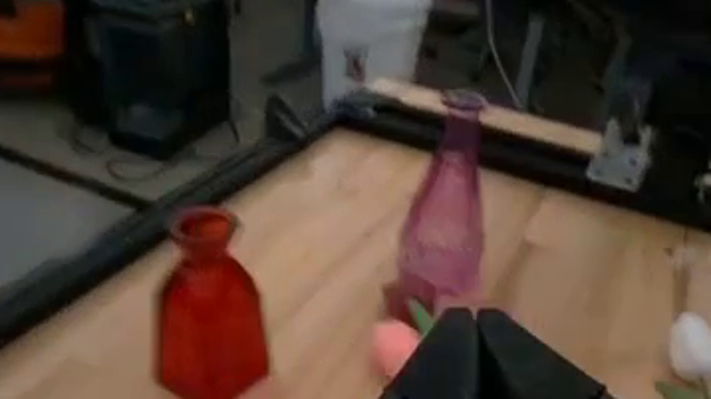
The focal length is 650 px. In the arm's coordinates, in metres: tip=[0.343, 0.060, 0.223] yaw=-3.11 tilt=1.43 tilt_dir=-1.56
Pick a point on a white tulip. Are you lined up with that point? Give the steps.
White tulip: at (692, 340)
Spot straight below the gripper: below the picture
Gap right in the picture ≈ 0.207 m
Gap up in the picture ≈ 0.270 m
Picture right, in the arm's axes = (cos(yaw), sin(yaw)) = (cos(-3.11), sin(-3.11)) = (-1.000, -0.032)
Picture up, in the arm's axes = (-sin(yaw), cos(yaw)) = (0.032, -1.000)
Move = gap right · picture right + gap up · picture up = 0.207 · (-1.000, -0.032) + 0.270 · (0.032, -1.000) = (-0.198, -0.277) m
New position = tip + move = (0.343, 0.060) + (-0.198, -0.277) = (0.145, -0.217) m
Length of the move = √((-0.198)² + (-0.277)²) = 0.340 m
Lined up (within 0.02 m)? 0.340 ≥ 0.02, so no
